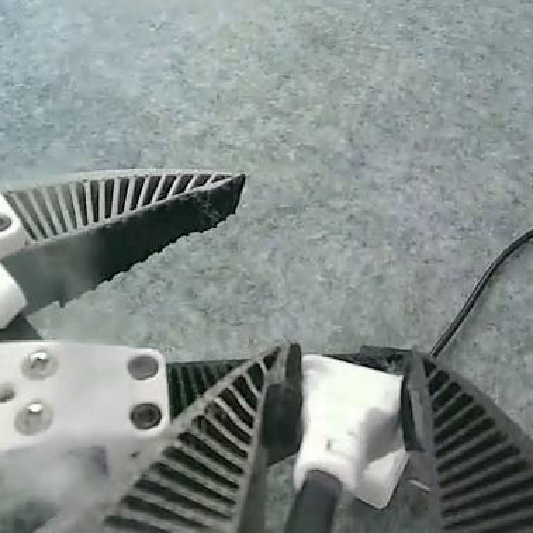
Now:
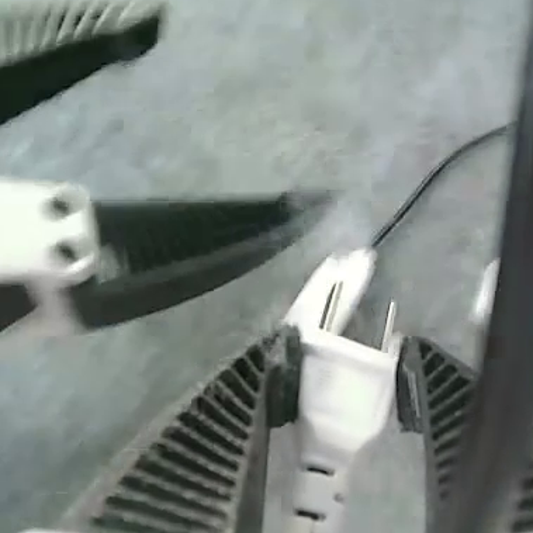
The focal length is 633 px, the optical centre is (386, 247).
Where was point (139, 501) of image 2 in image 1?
on the gripper
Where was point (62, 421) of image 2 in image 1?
hidden
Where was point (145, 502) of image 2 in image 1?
on the gripper
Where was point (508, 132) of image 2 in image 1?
out of view
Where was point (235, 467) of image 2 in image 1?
on the gripper
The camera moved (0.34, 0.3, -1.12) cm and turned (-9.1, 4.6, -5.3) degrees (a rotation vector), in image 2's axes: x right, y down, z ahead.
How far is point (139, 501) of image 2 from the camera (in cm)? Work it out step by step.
Match in image 1: it moves with the camera, so can't triangulate
Estimated depth: about 8.3 cm
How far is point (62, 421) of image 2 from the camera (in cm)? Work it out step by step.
Match in image 1: hidden, so can't triangulate
Estimated depth: about 25.3 cm
